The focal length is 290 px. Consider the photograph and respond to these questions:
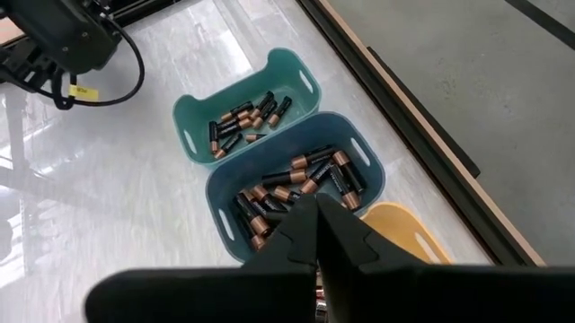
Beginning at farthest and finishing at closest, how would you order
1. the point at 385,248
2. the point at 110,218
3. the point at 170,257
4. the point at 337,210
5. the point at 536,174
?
the point at 536,174
the point at 110,218
the point at 170,257
the point at 337,210
the point at 385,248

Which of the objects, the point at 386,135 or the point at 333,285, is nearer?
the point at 333,285

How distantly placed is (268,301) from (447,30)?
175.6cm

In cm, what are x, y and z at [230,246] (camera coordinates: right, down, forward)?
(-4.9, 7.6, 25.5)

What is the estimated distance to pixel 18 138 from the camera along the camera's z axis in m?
0.432

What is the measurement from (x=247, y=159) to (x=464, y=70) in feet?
4.626

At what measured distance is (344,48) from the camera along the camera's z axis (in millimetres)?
385

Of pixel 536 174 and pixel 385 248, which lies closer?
pixel 385 248

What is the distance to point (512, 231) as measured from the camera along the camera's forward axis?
0.857 feet

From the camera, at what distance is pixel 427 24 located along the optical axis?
147.8 cm

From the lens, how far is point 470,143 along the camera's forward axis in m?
1.189

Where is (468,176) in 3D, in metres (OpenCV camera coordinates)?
(0.184, 0.017, 0.290)

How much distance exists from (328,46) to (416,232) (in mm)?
277

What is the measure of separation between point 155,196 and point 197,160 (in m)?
0.096

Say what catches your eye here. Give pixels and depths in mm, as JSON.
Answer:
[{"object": "orange bin", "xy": [409, 235], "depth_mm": 254}, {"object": "teal bin", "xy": [194, 113], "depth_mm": 349}, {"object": "blue bin", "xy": [225, 194], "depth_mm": 300}]

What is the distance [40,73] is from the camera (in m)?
0.364

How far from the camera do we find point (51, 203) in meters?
0.375

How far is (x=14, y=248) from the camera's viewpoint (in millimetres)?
357
